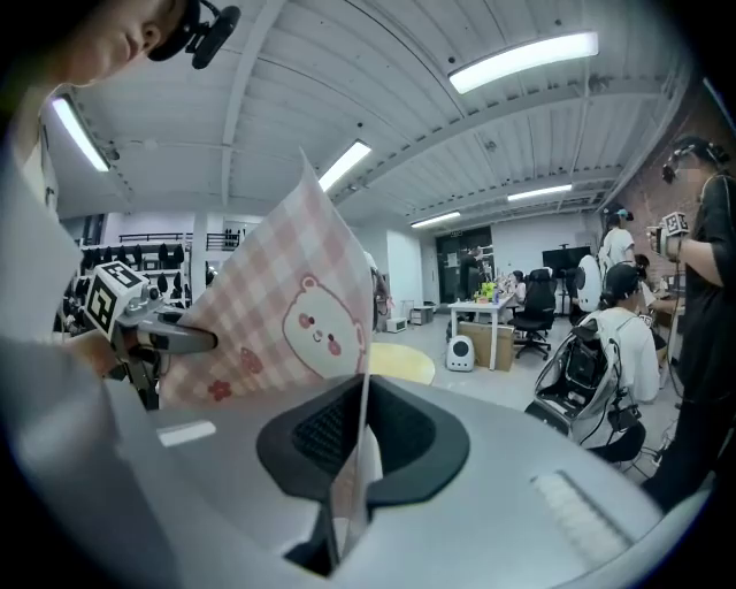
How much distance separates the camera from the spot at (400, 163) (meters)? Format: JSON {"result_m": 2.051}
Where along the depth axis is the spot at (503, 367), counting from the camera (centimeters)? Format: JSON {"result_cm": 161.7}
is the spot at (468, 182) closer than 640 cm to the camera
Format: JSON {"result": true}
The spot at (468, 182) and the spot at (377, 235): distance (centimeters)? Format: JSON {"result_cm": 221.7}
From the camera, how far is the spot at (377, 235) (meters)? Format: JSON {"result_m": 3.975}
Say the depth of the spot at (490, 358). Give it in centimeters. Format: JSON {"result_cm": 170.0}
